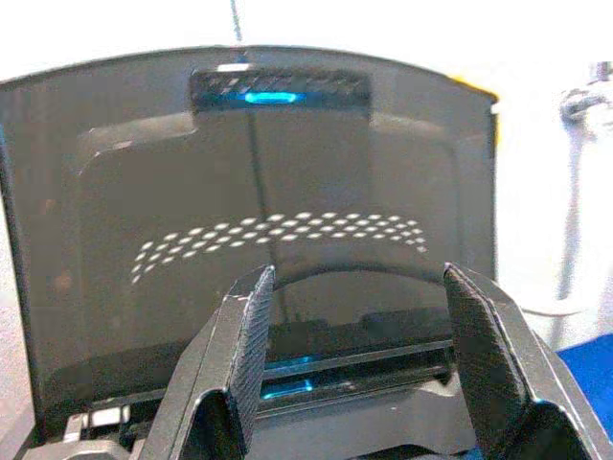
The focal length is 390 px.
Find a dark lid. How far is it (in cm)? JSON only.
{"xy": [147, 196], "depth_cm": 31.3}
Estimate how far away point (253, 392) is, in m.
0.084
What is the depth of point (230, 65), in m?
0.308
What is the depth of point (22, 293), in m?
0.297
